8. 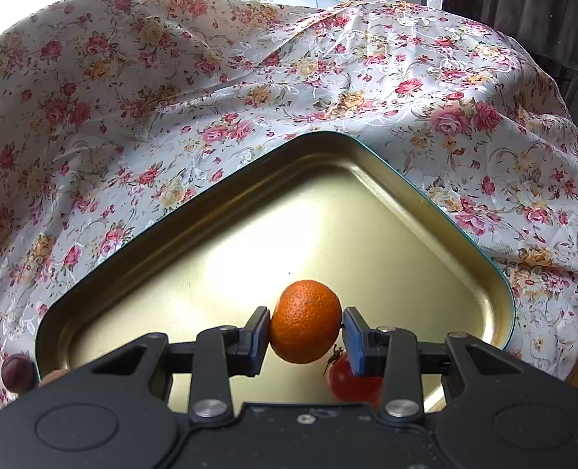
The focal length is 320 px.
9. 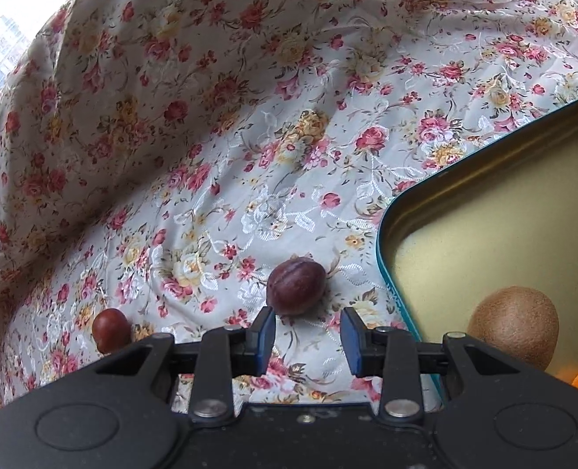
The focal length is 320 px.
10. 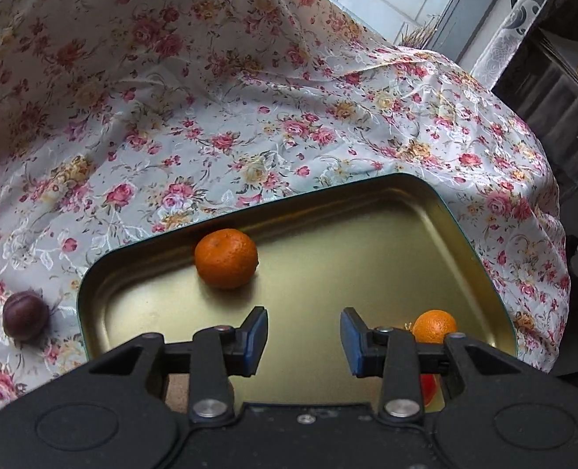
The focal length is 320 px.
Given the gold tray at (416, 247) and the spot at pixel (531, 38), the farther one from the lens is the spot at pixel (531, 38).
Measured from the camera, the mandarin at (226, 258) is 206 millimetres away.
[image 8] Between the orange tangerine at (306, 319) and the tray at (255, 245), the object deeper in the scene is the tray.
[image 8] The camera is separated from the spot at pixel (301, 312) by 121 millimetres.
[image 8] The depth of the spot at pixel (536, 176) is 226 millimetres.
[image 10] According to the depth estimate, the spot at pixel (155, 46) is 265 millimetres from the camera.
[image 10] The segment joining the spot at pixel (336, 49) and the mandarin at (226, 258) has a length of 372 millimetres.
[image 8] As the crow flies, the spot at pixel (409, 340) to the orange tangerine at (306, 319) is 46 millimetres.
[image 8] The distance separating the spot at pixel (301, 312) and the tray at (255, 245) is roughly 121 millimetres.
